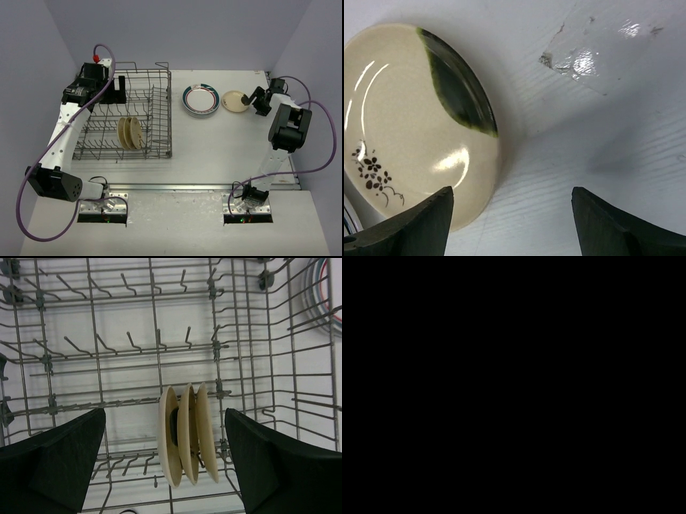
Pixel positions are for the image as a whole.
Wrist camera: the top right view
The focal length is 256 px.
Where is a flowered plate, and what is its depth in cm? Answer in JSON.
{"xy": [414, 127], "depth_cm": 19.5}
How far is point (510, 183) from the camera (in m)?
0.18
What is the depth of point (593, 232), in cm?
11.0
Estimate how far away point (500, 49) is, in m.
0.15
